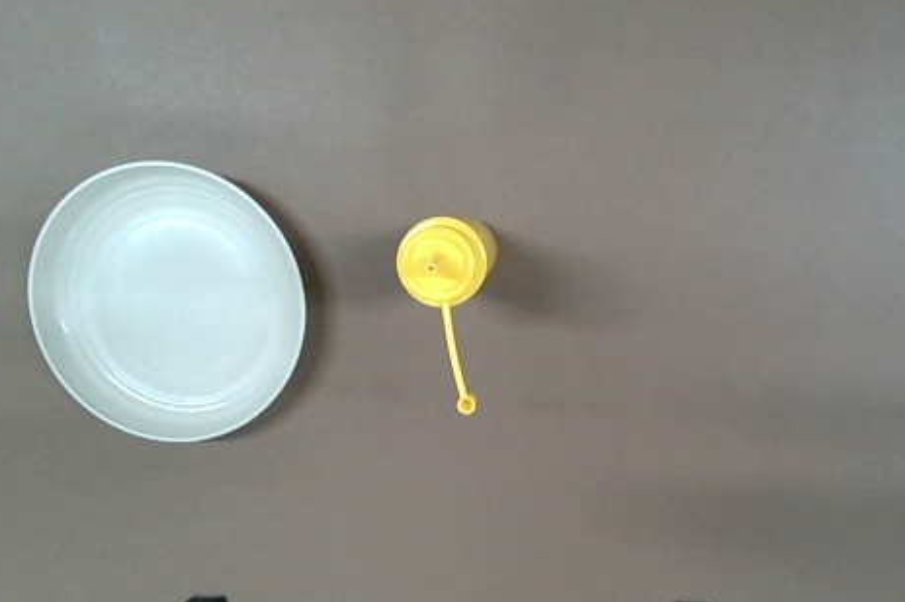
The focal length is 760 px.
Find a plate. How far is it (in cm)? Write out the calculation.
Pixel: (165, 280)
Endpoints: (64, 199), (269, 403)
Span in the image = sqrt((269 - 64)^2 + (403 - 199)^2) = 289 px
True span: about 20.0 cm
Distance = focal length * true span / span in the image = 760 * 20.0 / 289 = 52.6 cm
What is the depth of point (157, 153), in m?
0.534
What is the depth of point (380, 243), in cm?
53.6
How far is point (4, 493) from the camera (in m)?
0.585
